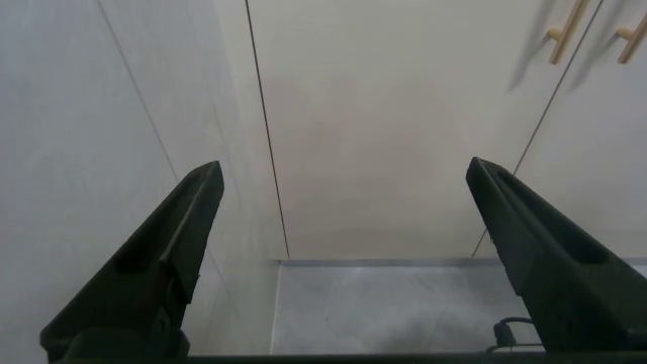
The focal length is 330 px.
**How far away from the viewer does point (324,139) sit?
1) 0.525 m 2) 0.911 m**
1) 0.525 m

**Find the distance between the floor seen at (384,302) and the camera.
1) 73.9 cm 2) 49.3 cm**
1) 73.9 cm

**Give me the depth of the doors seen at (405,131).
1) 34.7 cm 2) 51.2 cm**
2) 51.2 cm

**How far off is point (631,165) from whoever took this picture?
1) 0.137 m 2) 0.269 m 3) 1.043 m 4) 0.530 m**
4) 0.530 m

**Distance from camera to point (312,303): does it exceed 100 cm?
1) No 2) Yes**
1) No

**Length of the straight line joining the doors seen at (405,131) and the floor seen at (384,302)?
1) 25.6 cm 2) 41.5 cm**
2) 41.5 cm

